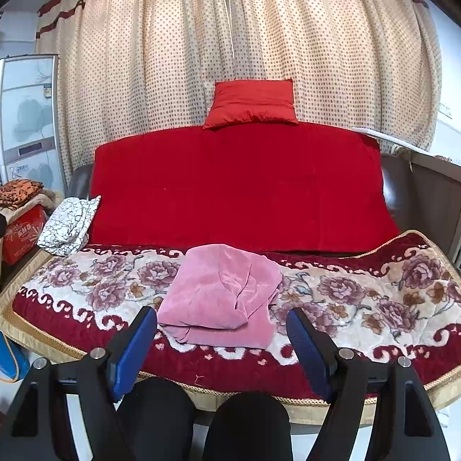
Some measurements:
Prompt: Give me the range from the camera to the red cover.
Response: Around 804 millimetres

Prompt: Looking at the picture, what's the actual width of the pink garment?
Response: Around 214 millimetres

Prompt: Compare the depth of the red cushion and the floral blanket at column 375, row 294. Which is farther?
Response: The red cushion

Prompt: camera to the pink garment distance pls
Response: Around 383 millimetres

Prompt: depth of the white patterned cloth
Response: Around 834 millimetres

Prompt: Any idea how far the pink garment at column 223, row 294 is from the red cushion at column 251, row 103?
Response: Around 862 millimetres

